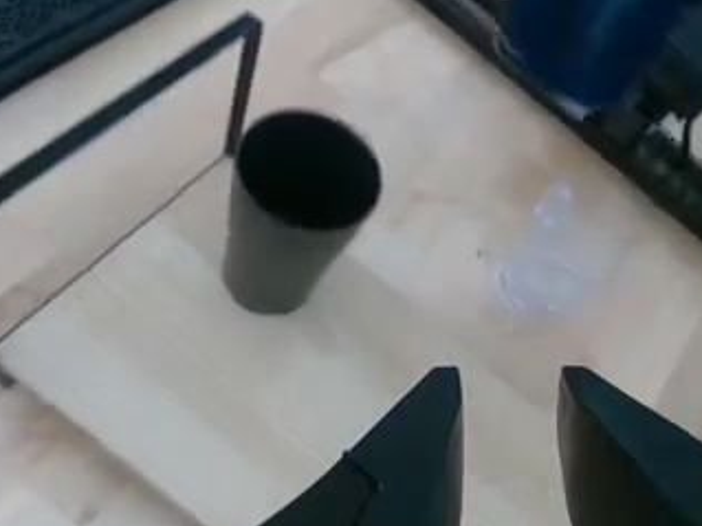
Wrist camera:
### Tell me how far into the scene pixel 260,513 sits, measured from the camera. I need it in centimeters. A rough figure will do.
42 cm.

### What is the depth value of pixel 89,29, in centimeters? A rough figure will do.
57 cm.

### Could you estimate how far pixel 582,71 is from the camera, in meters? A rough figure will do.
0.36 m.

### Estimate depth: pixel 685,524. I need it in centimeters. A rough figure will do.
6 cm.

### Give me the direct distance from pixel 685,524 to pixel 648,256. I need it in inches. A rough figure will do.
25 in.

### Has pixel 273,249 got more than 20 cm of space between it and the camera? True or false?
True.

